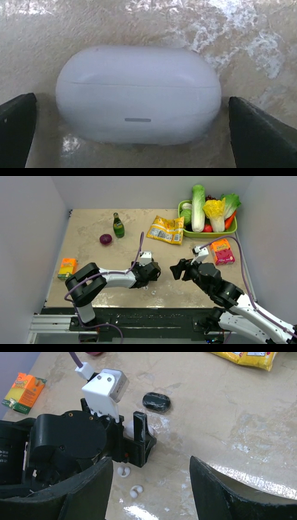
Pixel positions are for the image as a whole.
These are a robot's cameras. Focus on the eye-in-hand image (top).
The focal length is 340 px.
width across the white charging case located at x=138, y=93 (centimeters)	3.8
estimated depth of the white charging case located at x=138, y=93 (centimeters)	12.9
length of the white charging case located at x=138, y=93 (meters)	0.067
